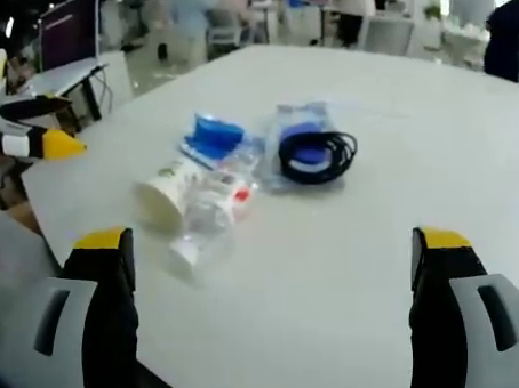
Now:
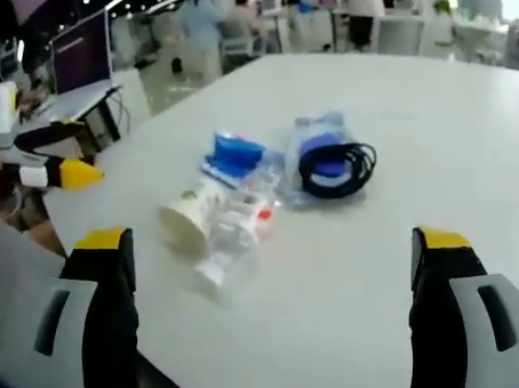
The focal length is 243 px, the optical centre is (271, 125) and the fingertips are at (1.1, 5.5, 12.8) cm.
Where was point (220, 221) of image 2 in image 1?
[197, 200]
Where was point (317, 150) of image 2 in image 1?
[297, 136]
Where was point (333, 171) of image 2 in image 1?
[313, 158]
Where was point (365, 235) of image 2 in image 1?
[343, 223]
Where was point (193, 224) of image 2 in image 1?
[170, 201]
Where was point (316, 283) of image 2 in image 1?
[292, 267]
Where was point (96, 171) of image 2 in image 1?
[78, 143]
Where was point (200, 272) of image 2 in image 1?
[174, 250]
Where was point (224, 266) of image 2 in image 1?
[199, 245]
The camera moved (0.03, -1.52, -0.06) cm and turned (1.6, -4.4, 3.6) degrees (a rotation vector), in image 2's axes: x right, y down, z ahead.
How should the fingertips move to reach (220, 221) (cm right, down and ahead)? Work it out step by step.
In image 1: (197, 200)
Lens distortion: too large to triangulate
Depth by eye ≈ 25.0 cm
Right of the camera ≈ -5.7 cm
Down from the camera ≈ 10.8 cm
Offset = (right, down, depth) - fingertips = (-5.7, 10.8, 25.0) - (1.1, 5.5, 12.8) = (-6.8, 5.3, 12.2) cm
Between the fingers? no
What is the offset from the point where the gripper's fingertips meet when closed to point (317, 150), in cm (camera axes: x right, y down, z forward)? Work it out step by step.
In image 1: (297, 136)
Lens distortion: small
Without the rotation = (297, 136) rotated by (-1.6, 4.4, -3.6) degrees = (317, 141)
Parallax in y = 141 - 150 = -9 px, too small to triangulate
Depth by eye ≈ 37.0 cm
Right of the camera = (x - centre x) * depth / focal length = (317 - 271) * 37.0 / 243 = 7.0 cm
Down from the camera = (y - centre y) * depth / focal length = (150 - 125) * 37.0 / 243 = 3.8 cm
Offset = (right, down, depth) - fingertips = (7.0, 3.8, 37.0) - (1.1, 5.5, 12.8) = (5.9, -1.7, 24.2) cm
Between the fingers? no
